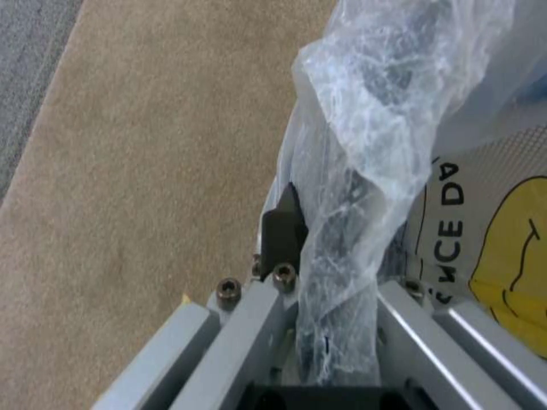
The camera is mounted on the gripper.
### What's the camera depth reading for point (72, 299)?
About 409mm.

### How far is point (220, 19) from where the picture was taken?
About 471mm.

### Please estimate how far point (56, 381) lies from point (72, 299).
About 87mm.

